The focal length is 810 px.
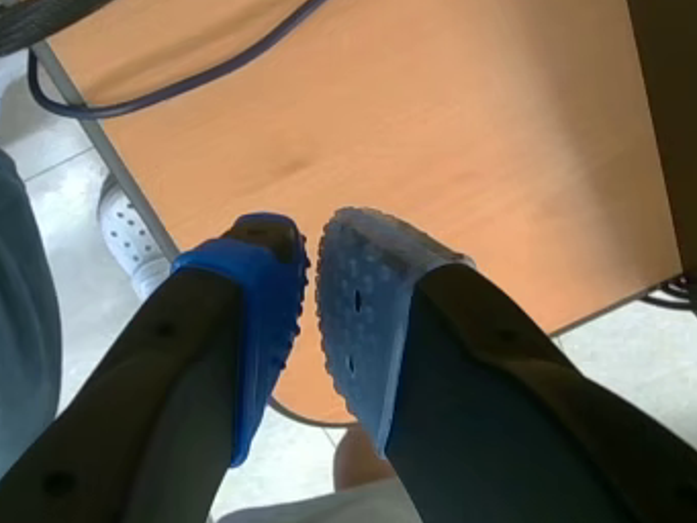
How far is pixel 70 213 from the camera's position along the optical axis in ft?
3.947

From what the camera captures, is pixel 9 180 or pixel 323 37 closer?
pixel 323 37

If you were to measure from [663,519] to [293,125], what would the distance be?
309mm

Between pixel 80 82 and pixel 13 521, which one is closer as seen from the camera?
pixel 13 521

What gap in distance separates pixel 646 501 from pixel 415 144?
1.042 feet

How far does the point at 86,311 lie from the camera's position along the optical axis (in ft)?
4.274

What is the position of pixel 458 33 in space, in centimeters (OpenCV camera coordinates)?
(4.7, -9.9, 35.2)

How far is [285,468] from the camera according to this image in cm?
149.7

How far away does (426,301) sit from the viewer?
100mm

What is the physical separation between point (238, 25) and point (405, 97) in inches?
3.25

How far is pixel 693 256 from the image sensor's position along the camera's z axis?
419 millimetres

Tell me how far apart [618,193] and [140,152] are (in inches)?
9.19

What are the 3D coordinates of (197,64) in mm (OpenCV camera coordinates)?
(-65, -85, 336)

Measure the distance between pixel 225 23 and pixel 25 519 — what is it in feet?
0.965

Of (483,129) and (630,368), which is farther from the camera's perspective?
(630,368)

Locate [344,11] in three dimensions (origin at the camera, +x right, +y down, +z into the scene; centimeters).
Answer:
(-0.2, -10.6, 33.6)

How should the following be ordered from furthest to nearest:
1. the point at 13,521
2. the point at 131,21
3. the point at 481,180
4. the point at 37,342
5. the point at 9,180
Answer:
the point at 9,180
the point at 37,342
the point at 481,180
the point at 131,21
the point at 13,521

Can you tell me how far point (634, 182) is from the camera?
0.412 metres

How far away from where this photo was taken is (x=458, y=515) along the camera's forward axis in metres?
0.098

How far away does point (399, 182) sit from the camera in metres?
0.387

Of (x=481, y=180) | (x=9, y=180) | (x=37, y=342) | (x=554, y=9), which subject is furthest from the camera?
(x=9, y=180)

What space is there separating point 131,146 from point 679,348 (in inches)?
54.25

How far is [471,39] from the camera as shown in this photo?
13.95 inches
